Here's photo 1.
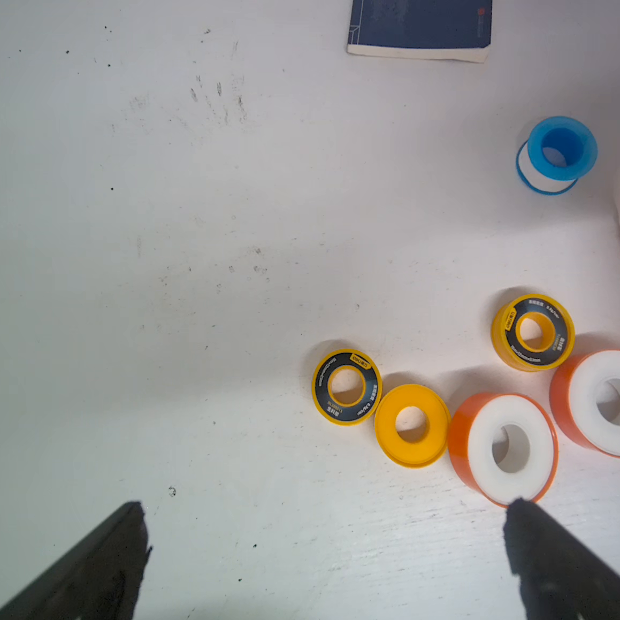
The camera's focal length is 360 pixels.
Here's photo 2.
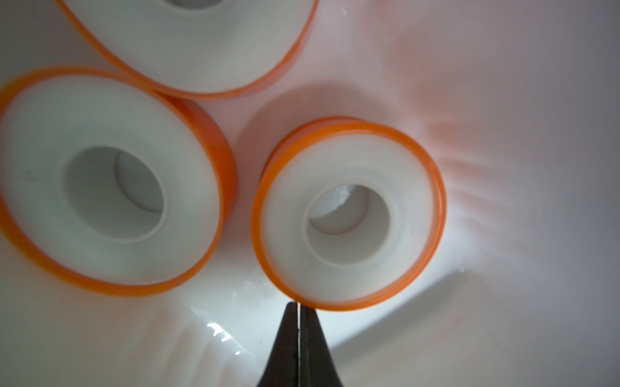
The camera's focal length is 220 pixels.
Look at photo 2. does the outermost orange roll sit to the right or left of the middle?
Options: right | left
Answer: left
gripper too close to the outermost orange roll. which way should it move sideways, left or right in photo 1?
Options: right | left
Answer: left
